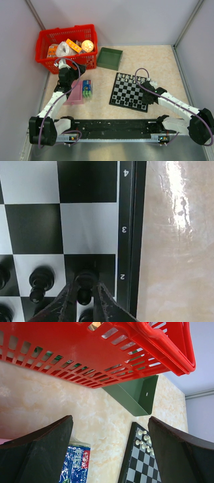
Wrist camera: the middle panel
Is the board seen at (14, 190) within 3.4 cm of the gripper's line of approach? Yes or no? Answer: No
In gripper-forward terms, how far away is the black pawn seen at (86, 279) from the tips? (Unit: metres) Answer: 0.007 m
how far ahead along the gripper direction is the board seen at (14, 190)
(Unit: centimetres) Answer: 3.5 cm
